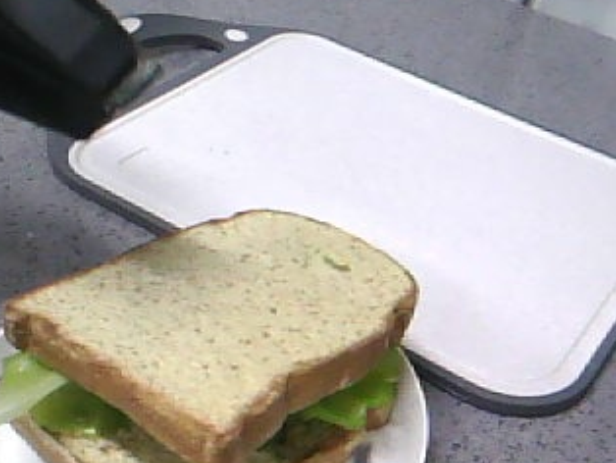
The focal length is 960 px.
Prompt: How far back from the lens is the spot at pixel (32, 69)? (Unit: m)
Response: Roughly 0.336 m from the viewpoint.

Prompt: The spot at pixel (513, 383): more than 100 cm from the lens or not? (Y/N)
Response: N.

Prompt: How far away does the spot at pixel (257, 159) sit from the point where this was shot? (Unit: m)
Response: It's roughly 0.556 m from the lens.

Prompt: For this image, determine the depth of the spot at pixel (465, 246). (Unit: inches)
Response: 20.1 in from the camera.

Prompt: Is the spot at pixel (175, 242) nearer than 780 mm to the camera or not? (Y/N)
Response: Y.

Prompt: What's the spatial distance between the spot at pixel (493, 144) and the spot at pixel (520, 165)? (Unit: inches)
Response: About 1.0 in.

